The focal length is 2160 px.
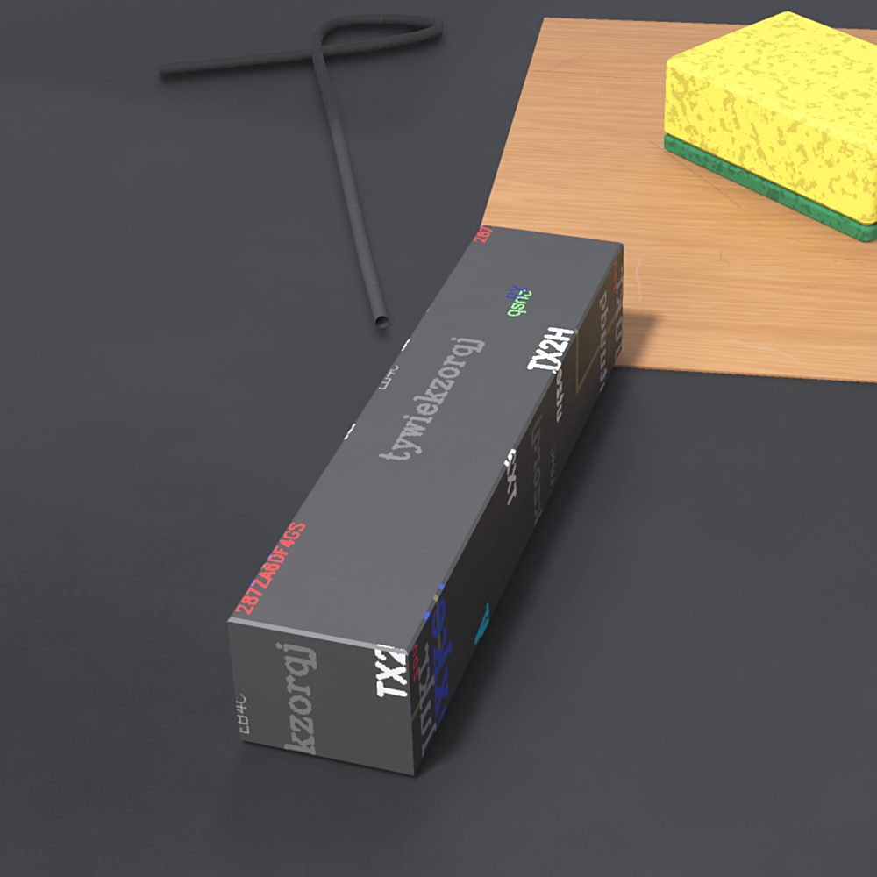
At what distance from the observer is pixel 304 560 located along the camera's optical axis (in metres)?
0.52

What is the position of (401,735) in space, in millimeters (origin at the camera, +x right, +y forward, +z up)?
(-9, 506, -70)

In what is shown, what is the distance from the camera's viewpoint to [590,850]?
0.49 metres

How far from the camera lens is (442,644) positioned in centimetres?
51.8

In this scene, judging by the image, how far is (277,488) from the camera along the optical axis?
61.4 cm

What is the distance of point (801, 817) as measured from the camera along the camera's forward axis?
498 mm

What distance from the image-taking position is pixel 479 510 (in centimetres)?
53.5

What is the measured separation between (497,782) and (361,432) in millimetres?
105

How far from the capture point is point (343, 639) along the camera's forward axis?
496 millimetres

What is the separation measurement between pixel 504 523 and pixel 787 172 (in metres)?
0.23

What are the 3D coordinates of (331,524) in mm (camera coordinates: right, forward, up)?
(-27, 532, -21)

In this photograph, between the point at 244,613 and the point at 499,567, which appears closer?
the point at 244,613

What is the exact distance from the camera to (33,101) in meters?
0.83

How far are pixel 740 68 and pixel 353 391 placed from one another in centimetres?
19.9

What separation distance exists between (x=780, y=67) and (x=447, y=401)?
0.795 ft

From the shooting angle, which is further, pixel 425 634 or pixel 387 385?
pixel 387 385
